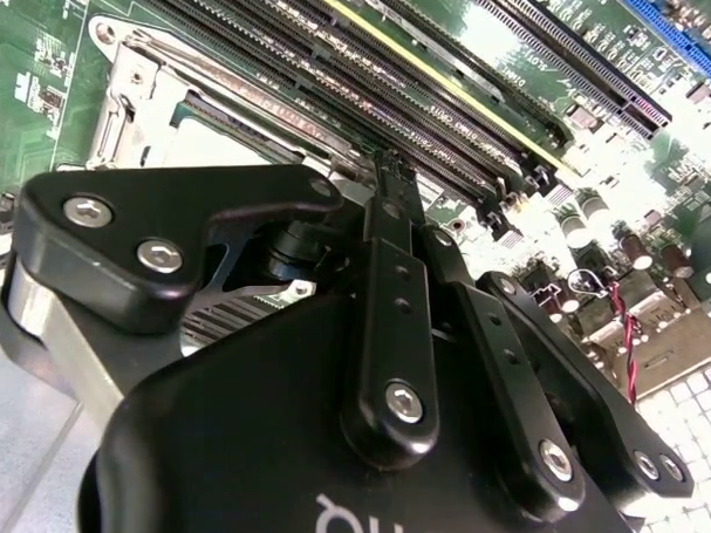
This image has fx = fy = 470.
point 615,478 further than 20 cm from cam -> no
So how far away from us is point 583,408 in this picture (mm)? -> 102
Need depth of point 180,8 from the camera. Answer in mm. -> 125
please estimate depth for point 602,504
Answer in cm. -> 8
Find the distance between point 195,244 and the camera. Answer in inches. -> 3
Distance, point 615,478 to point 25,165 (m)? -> 0.20
